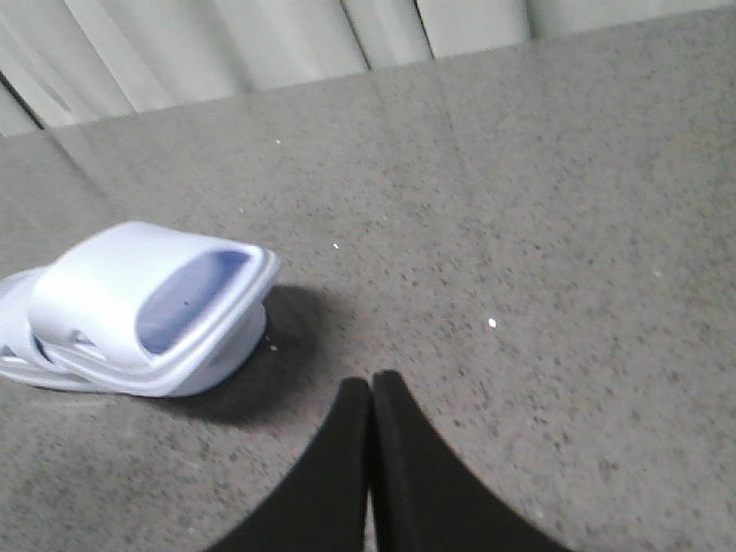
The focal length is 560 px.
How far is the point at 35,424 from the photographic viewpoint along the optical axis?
0.364m

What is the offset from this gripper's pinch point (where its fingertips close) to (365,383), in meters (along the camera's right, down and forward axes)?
(-0.002, -0.009, -0.009)

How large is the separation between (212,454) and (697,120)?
1.131 ft

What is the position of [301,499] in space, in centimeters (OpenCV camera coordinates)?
(-0.9, 3.0, 7.2)

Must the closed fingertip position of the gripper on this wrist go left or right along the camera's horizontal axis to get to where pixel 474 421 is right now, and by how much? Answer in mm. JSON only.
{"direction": "right", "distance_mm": 45}

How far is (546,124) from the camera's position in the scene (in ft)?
1.327

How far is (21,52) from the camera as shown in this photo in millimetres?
774

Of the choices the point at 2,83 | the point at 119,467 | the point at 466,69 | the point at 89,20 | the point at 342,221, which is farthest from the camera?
the point at 2,83

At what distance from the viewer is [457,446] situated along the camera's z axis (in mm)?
249

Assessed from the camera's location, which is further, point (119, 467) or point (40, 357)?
point (40, 357)

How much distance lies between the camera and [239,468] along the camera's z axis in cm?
28.2

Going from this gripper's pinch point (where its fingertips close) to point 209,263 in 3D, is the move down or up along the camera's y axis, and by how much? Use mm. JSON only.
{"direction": "up", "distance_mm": 32}

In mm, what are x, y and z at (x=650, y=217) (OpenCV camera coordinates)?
(150, -25, 306)

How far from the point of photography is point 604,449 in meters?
0.226

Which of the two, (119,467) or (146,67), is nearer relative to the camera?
(119,467)

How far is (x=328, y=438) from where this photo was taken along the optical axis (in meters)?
0.087

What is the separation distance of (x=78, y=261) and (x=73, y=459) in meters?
0.121

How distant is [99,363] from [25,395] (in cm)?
15.8

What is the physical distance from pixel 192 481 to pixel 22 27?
0.717m

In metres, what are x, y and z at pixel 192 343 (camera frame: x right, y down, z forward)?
(-0.081, 0.035, 0.253)

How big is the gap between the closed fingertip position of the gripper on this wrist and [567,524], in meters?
0.135

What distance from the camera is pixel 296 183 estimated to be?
18.64 inches

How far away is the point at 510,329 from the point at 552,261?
51 mm

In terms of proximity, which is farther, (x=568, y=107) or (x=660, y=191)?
(x=568, y=107)

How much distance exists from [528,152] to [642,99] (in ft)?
0.275

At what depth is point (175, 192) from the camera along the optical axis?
1.790 feet

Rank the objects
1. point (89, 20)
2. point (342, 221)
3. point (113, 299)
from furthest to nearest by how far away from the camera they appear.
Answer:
point (89, 20), point (342, 221), point (113, 299)
